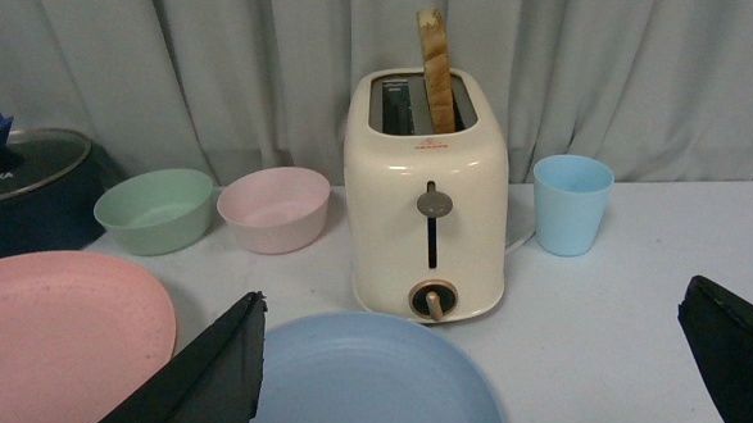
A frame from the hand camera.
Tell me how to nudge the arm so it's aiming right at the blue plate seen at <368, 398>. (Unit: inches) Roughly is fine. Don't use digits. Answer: left by two inches / down by ten inches
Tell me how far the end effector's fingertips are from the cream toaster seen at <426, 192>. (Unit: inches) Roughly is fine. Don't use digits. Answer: ten inches
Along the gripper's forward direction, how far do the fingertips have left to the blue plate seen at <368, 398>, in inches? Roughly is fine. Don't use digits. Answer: six inches
